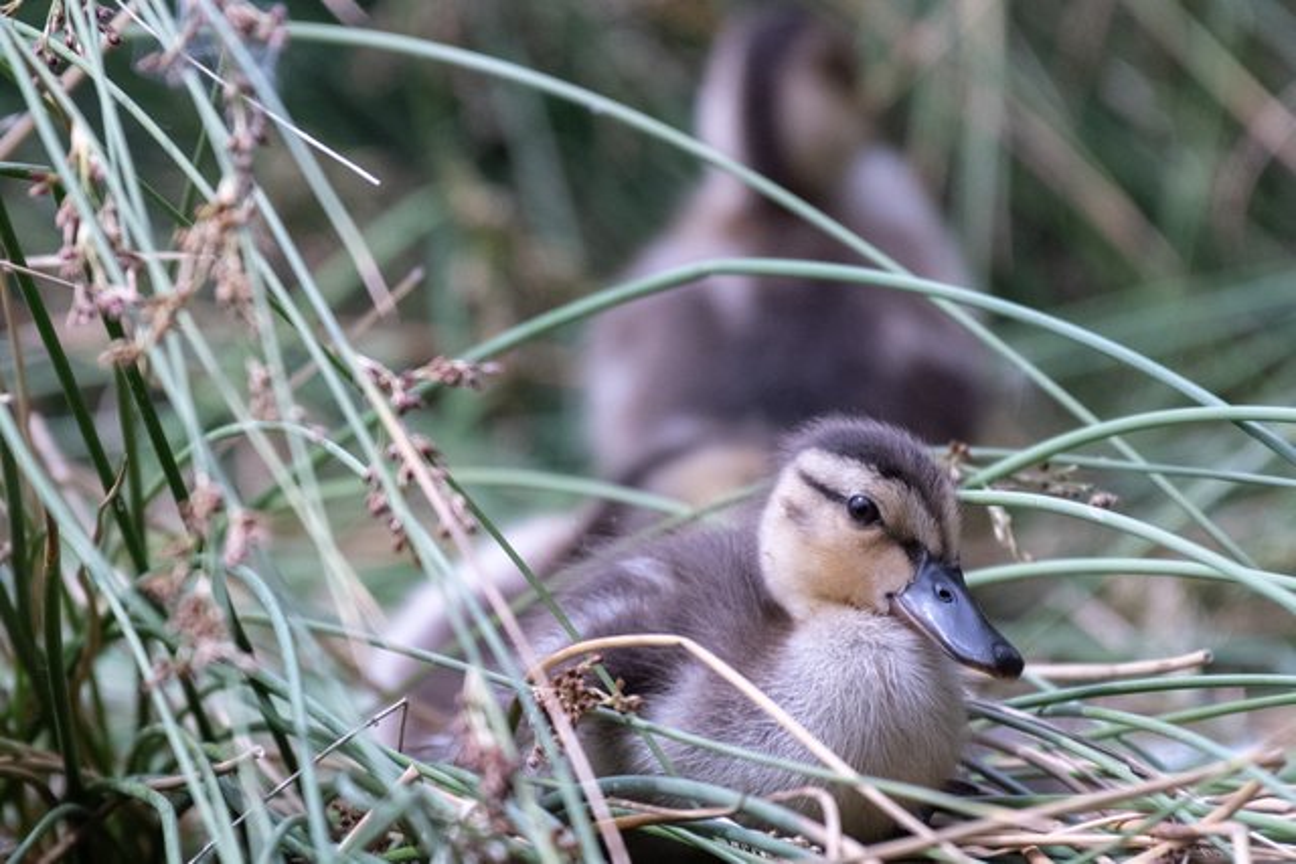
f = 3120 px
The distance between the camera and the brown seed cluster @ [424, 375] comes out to 48 centimeters.
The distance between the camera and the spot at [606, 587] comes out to 59 centimeters.
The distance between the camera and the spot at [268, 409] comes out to 46 centimeters.
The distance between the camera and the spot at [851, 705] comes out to 54 centimeters.
